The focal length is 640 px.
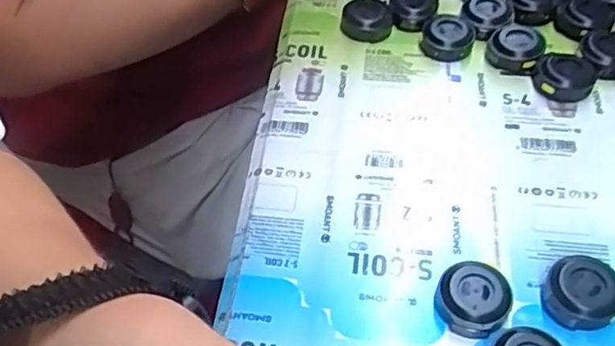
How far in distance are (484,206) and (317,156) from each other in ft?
0.279

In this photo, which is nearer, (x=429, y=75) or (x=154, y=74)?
(x=429, y=75)

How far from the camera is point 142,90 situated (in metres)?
0.518

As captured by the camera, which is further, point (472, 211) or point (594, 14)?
point (594, 14)

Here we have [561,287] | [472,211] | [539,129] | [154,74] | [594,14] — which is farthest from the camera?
[154,74]

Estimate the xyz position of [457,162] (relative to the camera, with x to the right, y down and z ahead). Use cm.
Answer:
(7.5, -0.5, 32.6)

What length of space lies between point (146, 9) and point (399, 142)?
17.9 centimetres

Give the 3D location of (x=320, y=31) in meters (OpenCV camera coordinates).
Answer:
(0.008, -0.086, 0.394)

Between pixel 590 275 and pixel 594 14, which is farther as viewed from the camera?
pixel 594 14

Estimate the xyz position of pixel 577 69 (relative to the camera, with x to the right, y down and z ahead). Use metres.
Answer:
(0.145, -0.056, 0.356)

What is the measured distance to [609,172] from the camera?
320 millimetres

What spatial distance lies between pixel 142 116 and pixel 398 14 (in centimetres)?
24.2

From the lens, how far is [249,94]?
57.2cm

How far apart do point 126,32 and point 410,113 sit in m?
0.183

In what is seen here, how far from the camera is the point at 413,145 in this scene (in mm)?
336

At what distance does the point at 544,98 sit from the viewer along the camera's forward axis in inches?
13.95

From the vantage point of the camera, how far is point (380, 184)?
0.319 metres

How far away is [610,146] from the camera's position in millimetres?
332

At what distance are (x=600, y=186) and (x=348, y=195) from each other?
12.0cm

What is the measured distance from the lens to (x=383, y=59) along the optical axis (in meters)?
0.382

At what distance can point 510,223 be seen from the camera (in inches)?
11.96

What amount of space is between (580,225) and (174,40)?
262 mm

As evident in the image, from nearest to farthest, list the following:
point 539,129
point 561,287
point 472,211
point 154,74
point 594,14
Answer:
point 561,287
point 472,211
point 539,129
point 594,14
point 154,74
